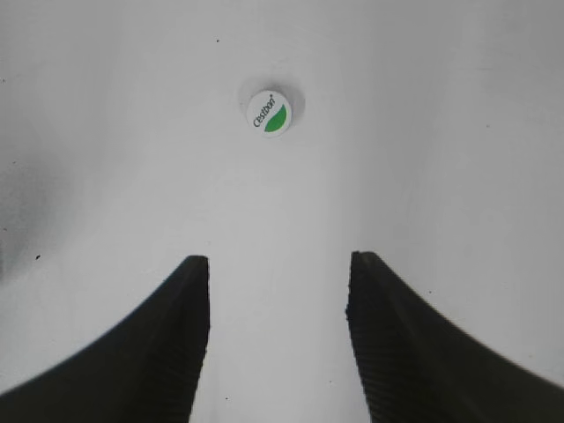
How far is the cap at x=270, y=114 displaced vertically from the end effector's aim, in the end effector frame in centimeters? Leave out the unit. Count down as positive. -> -0.6
Looking down the gripper's axis, how far ahead of the tips is the cap at x=270, y=114 in centimeters? Leave out the unit. -> 17.6
Tell me the sideways distance I'd have to cover to line up with the cap at x=270, y=114. Give it in centimeters. Leave out the unit. Use signs: + is left. -> +0.3
